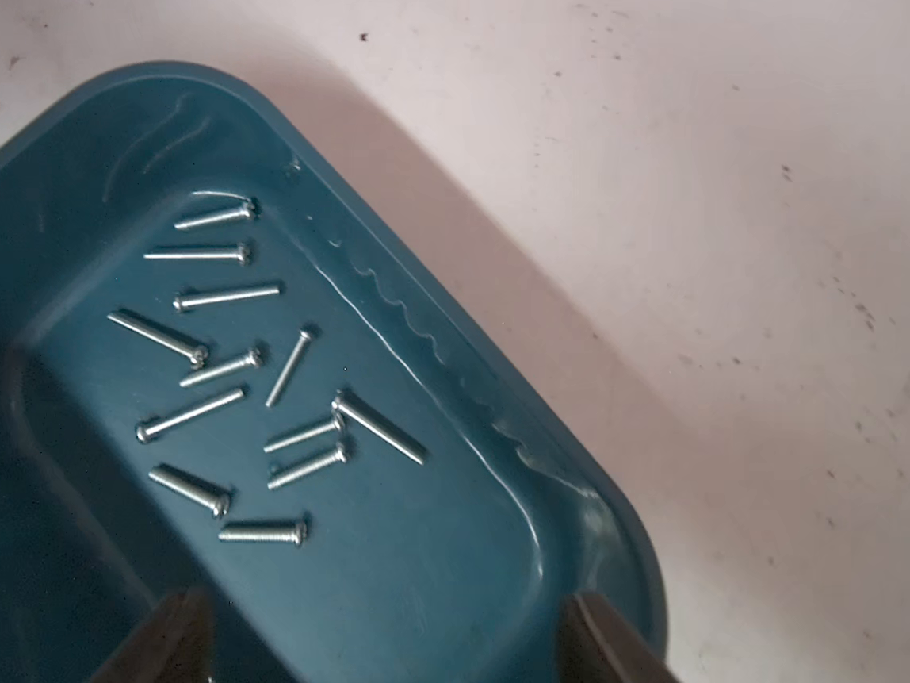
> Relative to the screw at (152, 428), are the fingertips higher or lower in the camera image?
Lower.
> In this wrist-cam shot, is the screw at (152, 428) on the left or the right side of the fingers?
left
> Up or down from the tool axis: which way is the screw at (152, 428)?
Down.
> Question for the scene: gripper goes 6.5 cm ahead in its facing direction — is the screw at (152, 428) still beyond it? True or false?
True.
